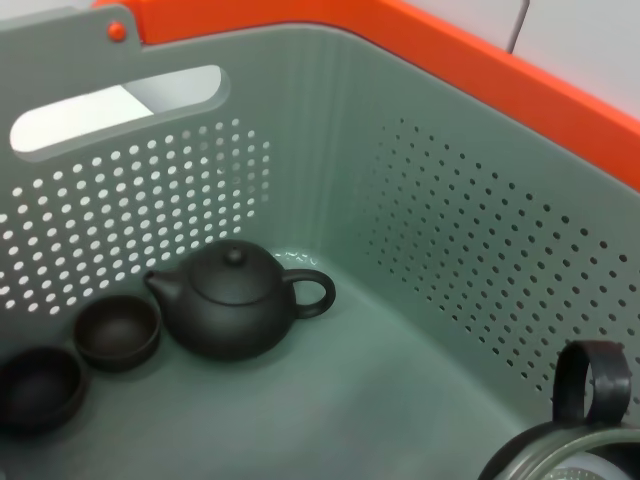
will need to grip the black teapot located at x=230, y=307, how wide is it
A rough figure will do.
9 centimetres.

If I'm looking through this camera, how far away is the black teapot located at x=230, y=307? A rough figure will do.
35 centimetres.

